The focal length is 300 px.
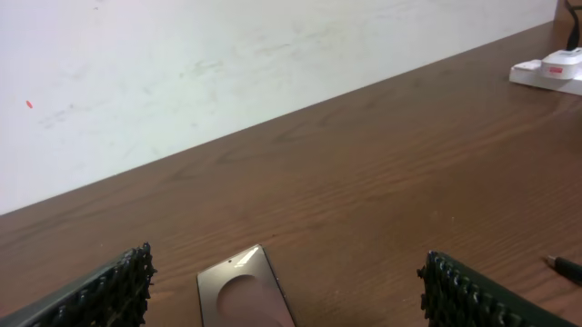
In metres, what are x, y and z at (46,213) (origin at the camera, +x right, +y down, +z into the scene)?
(-0.419, 0.085, 0.496)

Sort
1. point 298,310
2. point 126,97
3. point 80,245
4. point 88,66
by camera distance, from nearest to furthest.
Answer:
point 298,310
point 80,245
point 88,66
point 126,97

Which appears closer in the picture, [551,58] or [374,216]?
[374,216]

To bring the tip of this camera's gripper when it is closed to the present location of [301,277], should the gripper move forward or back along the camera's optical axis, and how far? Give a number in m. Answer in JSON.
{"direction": "forward", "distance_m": 0.196}

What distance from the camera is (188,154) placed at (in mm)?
580

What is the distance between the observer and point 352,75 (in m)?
0.676

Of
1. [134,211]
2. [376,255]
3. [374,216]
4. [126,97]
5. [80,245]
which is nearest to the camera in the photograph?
[376,255]

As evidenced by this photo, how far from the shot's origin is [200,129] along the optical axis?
596 millimetres

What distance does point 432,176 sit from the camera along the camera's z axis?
0.376 m

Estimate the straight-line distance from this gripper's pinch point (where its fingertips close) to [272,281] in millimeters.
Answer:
211

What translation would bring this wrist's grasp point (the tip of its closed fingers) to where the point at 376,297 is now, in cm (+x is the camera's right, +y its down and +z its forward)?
(7.3, 8.4, 16.3)

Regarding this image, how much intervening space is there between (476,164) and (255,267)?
11.99 inches

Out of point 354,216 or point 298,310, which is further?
point 354,216

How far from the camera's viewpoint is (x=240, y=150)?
0.550m

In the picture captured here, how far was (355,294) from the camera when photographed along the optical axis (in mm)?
265

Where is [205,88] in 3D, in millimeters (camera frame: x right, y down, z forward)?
(-168, -145, 566)

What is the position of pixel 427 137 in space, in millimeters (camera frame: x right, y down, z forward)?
(208, -41, 457)

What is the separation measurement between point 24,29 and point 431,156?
0.624 metres

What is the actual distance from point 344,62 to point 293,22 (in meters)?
0.147

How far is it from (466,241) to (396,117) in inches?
11.49

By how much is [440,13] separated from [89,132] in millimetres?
794

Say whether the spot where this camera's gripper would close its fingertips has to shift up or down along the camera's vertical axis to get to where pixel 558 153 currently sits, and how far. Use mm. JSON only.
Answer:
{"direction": "up", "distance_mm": 46}

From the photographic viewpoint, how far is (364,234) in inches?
12.60

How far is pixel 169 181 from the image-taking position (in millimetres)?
507

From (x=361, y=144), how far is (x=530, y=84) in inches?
13.08

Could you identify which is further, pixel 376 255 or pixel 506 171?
pixel 506 171

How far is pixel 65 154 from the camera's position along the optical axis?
524 mm
